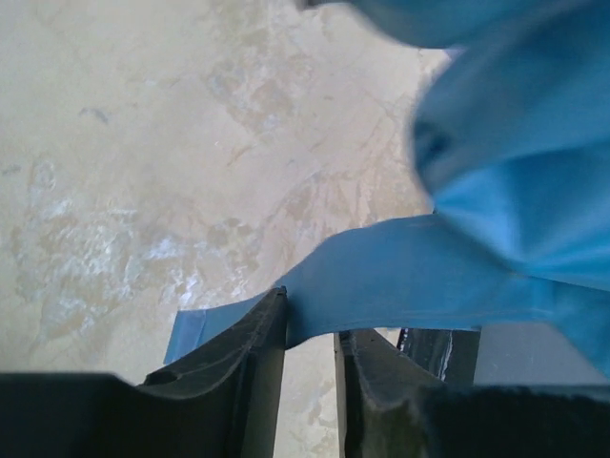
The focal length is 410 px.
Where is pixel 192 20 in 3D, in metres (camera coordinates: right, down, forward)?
(-0.103, -0.192, 0.383)

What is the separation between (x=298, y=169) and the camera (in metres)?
0.41

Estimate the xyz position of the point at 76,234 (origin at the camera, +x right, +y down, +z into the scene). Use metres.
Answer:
(-0.150, 0.004, 0.279)

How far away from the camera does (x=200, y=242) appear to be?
1.069 feet

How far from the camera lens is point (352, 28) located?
1.719 feet

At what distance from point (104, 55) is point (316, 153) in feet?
0.66

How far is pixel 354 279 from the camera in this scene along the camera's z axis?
0.400 feet

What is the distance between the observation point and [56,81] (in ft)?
0.98

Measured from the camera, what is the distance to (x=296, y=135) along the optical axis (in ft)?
1.37

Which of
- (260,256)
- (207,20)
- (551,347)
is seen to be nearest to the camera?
(260,256)

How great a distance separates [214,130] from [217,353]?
302mm

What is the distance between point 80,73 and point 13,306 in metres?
0.17

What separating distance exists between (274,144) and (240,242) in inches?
4.26

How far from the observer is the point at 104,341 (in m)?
0.27

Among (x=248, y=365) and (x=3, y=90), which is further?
(x=3, y=90)

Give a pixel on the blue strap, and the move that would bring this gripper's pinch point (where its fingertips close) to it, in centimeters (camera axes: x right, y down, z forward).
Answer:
(399, 277), offset (2.4, -1.2, -3.7)

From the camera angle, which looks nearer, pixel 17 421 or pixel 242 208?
pixel 17 421

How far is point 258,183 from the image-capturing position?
0.37m
